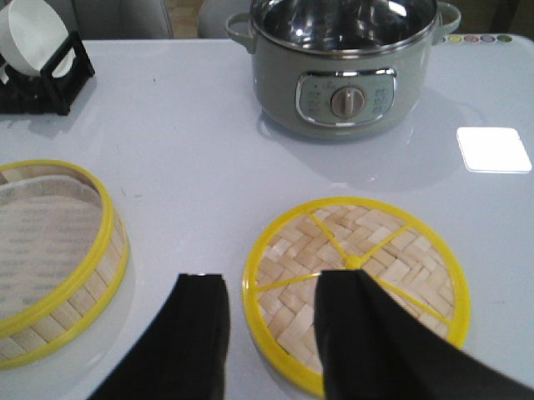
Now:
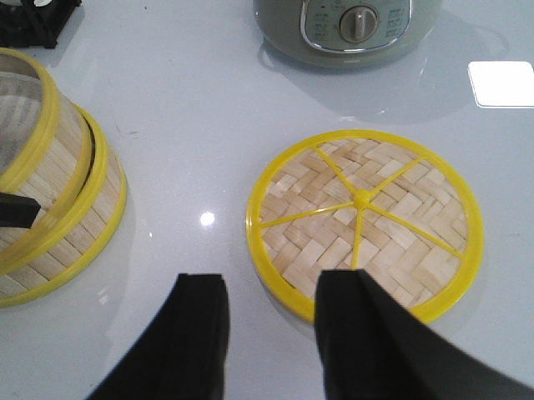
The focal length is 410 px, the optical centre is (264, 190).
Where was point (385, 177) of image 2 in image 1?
[374, 243]
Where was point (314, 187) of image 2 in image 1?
[308, 252]
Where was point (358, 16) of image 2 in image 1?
[347, 95]
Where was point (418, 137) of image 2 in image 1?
[406, 204]
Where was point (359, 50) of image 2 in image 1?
[349, 124]
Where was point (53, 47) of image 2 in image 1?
[66, 114]
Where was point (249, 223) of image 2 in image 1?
[246, 287]
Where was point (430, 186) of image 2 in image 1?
[418, 252]
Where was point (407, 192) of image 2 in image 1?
[396, 259]
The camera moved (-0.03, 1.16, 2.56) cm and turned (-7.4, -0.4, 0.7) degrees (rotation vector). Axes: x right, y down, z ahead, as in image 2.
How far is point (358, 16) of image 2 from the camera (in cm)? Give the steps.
In image 1: (347, 95)
Lens distortion: small
Corrected for the turn = (347, 95) rotated by (7.4, 0.4, -0.7) degrees = (352, 36)
Disparity in y = 36 - 16 = 20 px
Pixels from centre = 36 - 190 = -154 px
Depth = (focal length * move down - pixels from centre * move ahead) / disparity = (410 * 1.16 - (-154) * 2.56) / 20 = (475.6 - (-394.24)) / 20 = 869.84 / 20 = 43.5 cm
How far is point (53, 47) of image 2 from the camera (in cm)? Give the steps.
In image 1: (66, 114)
Lens distortion: small
Corrected for the turn = (66, 114) rotated by (7.4, 0.4, -0.7) degrees = (62, 60)
Disparity in y = 60 - 47 = 13 px
Pixels from centre = 60 - 190 = -130 px
Depth = (focal length * move down - pixels from centre * move ahead) / disparity = (410 * 1.16 - (-130) * 2.56) / 13 = (475.6 - (-332.8)) / 13 = 808.4 / 13 = 62.2 cm
